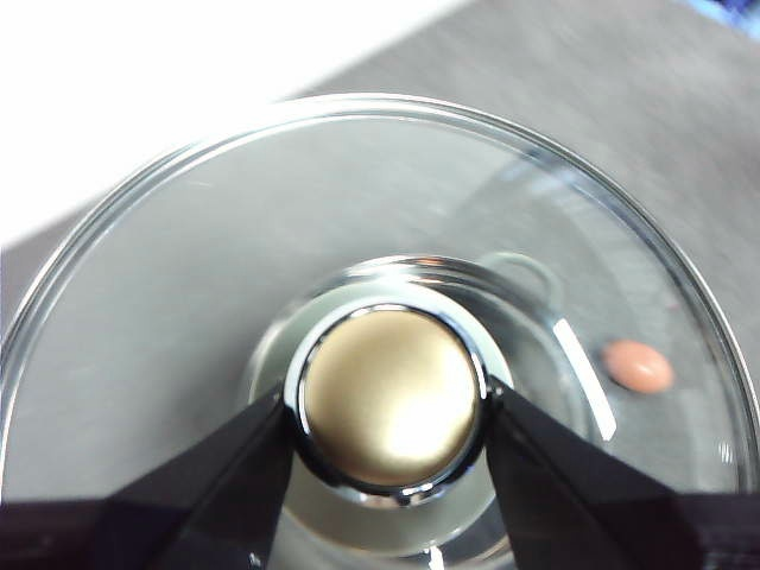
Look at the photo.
Please work out how wide the egg near x=640, y=367 is. In cm, please. Answer in a sentence. -> The estimated width of the egg near x=640, y=367 is 4.8 cm.
The egg near x=640, y=367 and the pot handle near x=393, y=398: which one is nearer to the camera? Answer in a sentence. -> In the comparison between the egg near x=640, y=367 and the pot handle near x=393, y=398, the closer to the camera is the pot handle.
